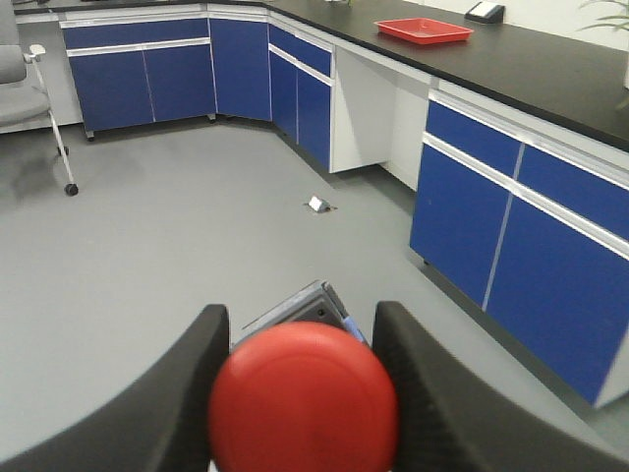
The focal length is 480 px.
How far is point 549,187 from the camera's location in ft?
3.94

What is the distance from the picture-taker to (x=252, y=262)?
1896 mm

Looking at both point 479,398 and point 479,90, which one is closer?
point 479,398

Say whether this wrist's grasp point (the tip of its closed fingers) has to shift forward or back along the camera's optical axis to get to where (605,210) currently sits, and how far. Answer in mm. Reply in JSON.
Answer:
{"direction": "forward", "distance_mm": 961}

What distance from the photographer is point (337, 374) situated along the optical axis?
96mm

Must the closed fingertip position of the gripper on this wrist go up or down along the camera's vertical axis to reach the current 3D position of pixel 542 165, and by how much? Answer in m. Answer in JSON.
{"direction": "up", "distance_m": 0.151}

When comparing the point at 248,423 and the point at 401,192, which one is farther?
the point at 401,192

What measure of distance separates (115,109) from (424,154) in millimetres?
1977

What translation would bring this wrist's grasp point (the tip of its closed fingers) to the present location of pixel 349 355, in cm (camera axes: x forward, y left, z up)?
(-2.2, -0.9, 0.2)

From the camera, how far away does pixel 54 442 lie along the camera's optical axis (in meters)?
0.07

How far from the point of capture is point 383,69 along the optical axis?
7.289 feet

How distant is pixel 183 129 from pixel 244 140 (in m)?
0.44

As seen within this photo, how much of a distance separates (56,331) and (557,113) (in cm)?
158.1

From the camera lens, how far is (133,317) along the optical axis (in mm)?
1638

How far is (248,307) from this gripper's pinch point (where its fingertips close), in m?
1.59

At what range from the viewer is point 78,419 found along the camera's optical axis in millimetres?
1309

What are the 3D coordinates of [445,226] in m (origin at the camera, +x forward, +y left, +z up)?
(1.617, -0.474, -0.040)

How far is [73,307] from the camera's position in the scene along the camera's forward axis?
1684 millimetres

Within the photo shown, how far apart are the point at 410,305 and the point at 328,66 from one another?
3.635 feet

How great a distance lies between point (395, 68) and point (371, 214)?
726mm

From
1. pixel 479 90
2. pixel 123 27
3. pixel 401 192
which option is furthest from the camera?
pixel 123 27

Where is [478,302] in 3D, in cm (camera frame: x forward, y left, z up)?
(155.9, -55.9, -28.1)

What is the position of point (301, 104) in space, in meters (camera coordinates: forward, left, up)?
(2.533, 0.010, 0.573)

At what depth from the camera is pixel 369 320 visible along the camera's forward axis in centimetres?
162.0

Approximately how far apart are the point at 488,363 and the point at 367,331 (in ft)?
1.22

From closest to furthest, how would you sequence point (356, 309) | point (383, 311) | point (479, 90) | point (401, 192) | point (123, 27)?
point (383, 311)
point (479, 90)
point (356, 309)
point (401, 192)
point (123, 27)

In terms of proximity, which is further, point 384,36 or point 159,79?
point 159,79
